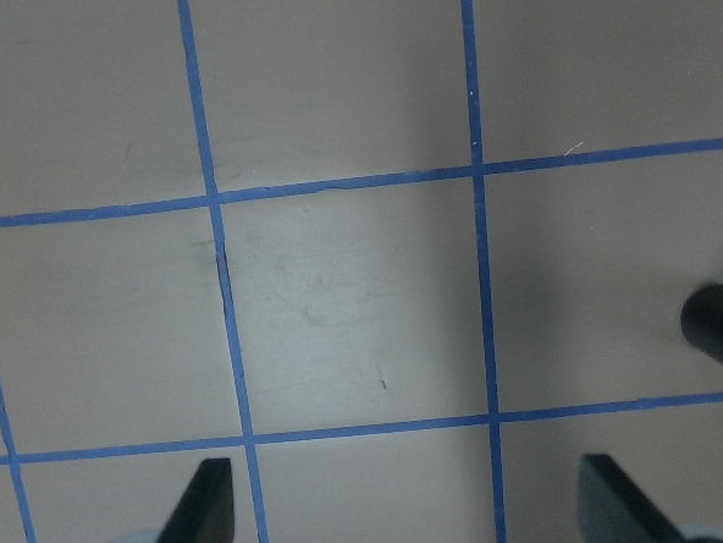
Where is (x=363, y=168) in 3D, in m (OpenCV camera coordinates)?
(0.002, -0.093, 0.505)

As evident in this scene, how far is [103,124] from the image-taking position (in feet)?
1.65

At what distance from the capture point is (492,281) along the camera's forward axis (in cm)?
52.4

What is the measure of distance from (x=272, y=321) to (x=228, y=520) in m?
0.40

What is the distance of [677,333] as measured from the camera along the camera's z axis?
0.53m

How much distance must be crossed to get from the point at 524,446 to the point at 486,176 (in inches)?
10.45

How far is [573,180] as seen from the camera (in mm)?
504

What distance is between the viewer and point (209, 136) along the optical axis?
0.50 meters

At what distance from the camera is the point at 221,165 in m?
0.51

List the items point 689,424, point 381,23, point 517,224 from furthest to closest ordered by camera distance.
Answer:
point 689,424 > point 517,224 > point 381,23

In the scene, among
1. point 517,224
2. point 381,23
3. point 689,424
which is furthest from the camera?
point 689,424

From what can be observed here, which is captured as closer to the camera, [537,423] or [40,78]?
[40,78]

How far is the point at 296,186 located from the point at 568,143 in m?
0.24

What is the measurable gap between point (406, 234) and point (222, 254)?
170mm

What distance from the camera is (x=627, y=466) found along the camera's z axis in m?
0.56

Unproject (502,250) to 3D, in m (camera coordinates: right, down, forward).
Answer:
(0.129, -0.020, 0.518)

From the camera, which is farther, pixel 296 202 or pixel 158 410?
pixel 158 410

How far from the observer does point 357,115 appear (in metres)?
0.50

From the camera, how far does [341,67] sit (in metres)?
0.49

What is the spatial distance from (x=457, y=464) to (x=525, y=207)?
0.848 ft

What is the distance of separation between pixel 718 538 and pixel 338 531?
382 millimetres

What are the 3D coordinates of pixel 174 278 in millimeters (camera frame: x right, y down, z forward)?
(-175, 6, 528)

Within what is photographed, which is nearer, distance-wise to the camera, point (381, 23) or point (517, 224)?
point (381, 23)
